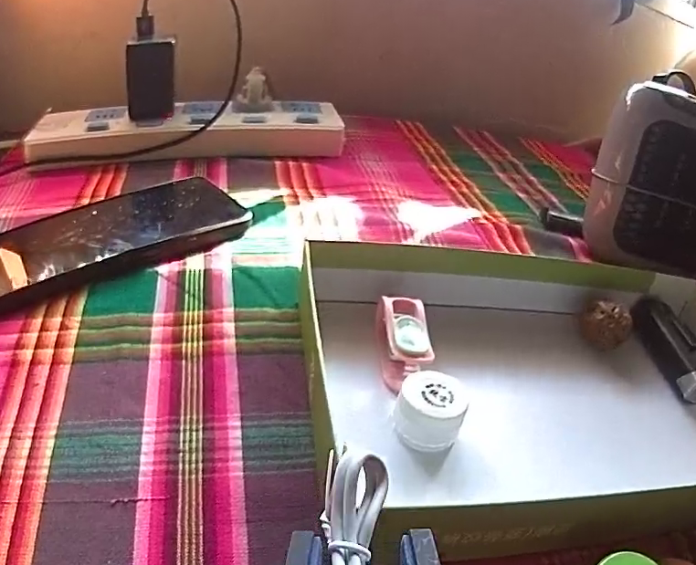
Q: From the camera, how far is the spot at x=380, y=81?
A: around 571mm
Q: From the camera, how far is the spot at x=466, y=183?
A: around 446mm
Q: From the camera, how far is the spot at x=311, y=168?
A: around 420mm
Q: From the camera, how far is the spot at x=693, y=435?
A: around 236mm
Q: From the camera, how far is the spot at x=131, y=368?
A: around 228mm
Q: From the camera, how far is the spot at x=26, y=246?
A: around 281mm
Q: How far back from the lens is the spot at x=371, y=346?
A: around 255mm
